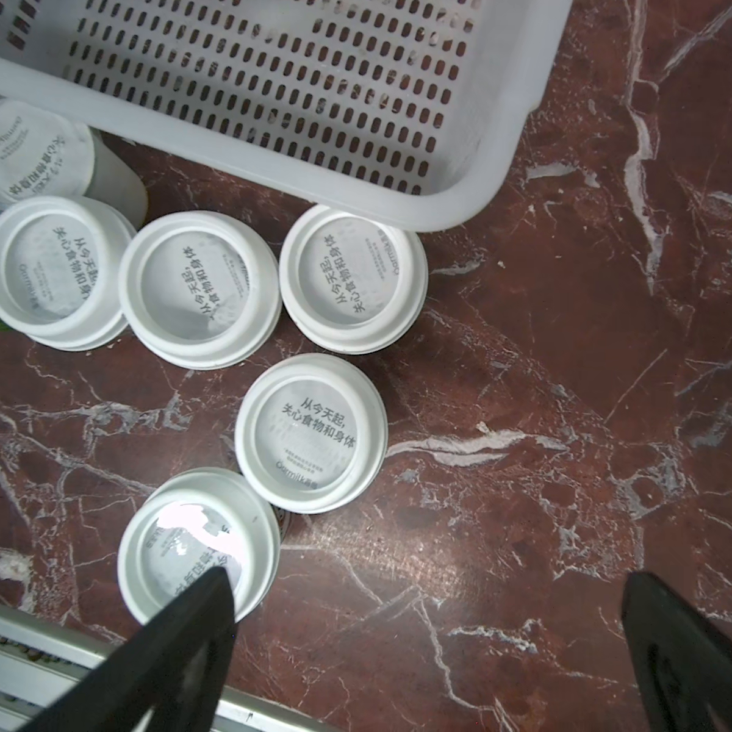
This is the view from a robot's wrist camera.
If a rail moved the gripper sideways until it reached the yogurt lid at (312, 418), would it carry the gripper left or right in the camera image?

Left

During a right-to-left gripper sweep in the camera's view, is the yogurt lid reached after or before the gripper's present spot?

After

